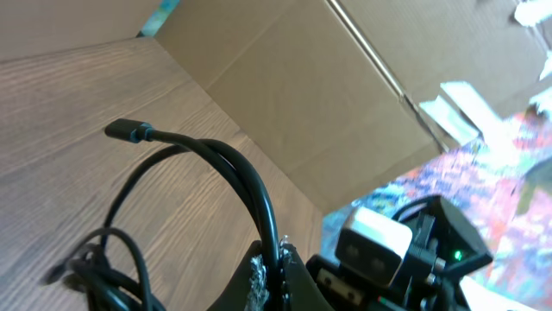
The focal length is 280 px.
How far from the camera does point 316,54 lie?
77.4 cm

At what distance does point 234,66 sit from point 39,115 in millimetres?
498

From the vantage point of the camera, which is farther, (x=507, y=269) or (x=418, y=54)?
(x=507, y=269)

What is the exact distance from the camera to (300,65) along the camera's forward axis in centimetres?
79.5

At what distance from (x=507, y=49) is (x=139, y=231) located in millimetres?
922

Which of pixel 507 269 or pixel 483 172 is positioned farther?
pixel 507 269

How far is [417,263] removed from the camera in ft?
0.581

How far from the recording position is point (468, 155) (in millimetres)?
842

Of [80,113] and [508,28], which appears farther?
[508,28]

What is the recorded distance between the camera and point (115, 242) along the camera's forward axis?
438mm

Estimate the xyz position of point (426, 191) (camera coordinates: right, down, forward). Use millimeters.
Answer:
(496, 117, 926)

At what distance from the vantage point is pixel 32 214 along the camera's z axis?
0.377m

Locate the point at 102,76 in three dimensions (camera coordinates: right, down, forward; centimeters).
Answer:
(-37.8, -17.2, 60.1)

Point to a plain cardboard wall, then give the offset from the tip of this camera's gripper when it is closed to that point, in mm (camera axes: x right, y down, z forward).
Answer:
(329,95), offset (153, -210, 723)

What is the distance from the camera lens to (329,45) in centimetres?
75.9

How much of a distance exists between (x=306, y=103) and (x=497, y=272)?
937mm

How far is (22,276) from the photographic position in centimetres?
33.8

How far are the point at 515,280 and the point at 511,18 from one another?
91.0 cm
